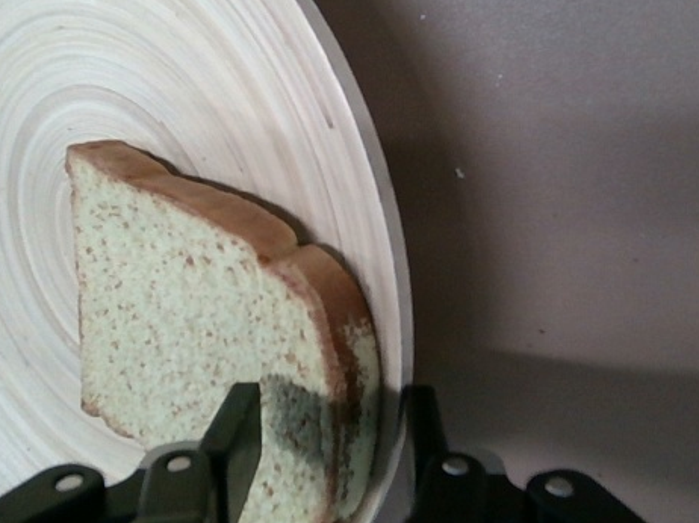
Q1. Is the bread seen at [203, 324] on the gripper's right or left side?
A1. Left

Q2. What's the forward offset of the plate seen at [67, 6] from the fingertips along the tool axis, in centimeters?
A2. 7.1 cm

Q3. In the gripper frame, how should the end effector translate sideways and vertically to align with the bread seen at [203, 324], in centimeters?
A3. 4.0 cm left and 2.2 cm up

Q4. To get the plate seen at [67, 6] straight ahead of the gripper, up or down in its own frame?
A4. Up

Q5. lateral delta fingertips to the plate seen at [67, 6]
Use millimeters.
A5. 104 mm left

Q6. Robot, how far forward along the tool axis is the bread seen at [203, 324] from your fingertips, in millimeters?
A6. 15 mm

